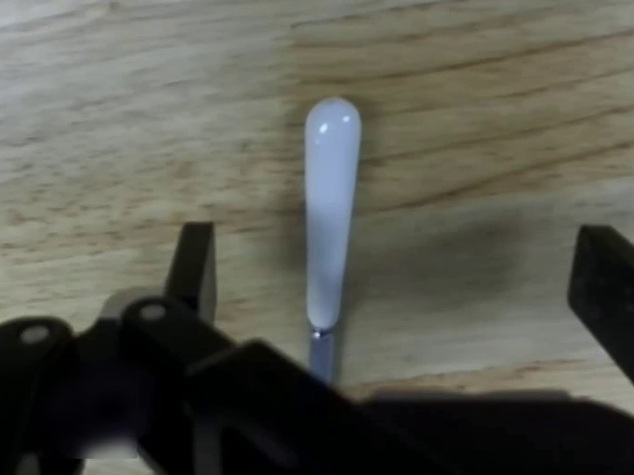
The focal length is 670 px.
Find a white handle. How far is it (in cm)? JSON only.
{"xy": [331, 122], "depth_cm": 16.2}
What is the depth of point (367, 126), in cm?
16.9
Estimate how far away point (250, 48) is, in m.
0.164
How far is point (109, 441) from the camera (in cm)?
11.7
